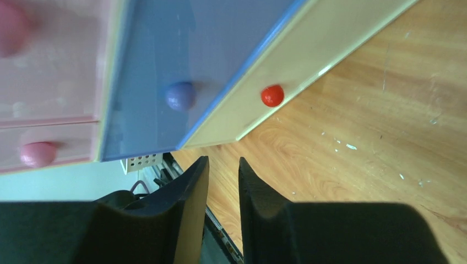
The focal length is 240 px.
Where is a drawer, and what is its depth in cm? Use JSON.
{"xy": [70, 137], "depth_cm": 16.3}
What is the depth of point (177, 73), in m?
0.135
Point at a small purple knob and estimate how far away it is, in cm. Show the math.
Location: (180, 95)
Edge pixels: (166, 96), (195, 96)
Span in the image = 195 - 166 = 29 px
Actual span: about 1.8 cm
Distance = focal length * actual span / span in the image = 240 * 1.8 / 29 = 14.9 cm
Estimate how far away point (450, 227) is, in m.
0.139
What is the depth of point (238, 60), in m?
0.142
